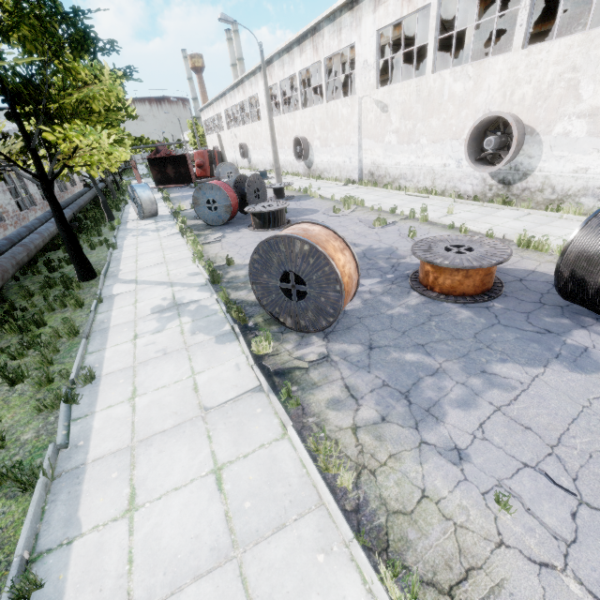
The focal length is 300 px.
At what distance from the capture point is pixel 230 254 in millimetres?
11125

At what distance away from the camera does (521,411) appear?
4.08 m

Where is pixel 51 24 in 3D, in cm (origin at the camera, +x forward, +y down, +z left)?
(701, -643, 582)

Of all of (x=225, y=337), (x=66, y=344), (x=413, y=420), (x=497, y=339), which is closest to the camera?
(x=413, y=420)

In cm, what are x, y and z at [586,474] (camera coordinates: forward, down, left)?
(330, 192, -315)

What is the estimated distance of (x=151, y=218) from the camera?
61.6ft

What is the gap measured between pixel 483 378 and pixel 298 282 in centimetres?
373

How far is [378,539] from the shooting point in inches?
118

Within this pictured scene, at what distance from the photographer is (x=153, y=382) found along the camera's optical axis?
5410 mm

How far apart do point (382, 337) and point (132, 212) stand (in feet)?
72.5

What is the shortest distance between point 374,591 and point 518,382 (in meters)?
3.50

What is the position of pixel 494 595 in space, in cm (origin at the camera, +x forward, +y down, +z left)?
(255, 252, -166)

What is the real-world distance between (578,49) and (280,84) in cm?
2413

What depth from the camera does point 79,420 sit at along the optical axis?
4.80 m

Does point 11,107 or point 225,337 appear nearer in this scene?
point 225,337

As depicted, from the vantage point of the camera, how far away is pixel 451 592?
2.60m

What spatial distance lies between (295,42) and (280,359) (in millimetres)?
27490

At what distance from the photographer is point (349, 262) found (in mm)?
5582

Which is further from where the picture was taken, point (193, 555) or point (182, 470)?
point (182, 470)

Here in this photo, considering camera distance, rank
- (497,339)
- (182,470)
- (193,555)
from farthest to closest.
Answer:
(497,339), (182,470), (193,555)

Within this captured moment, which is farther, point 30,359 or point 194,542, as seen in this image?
point 30,359

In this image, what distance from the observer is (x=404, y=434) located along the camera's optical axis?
3.96m

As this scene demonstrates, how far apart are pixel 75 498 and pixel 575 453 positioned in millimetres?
6024
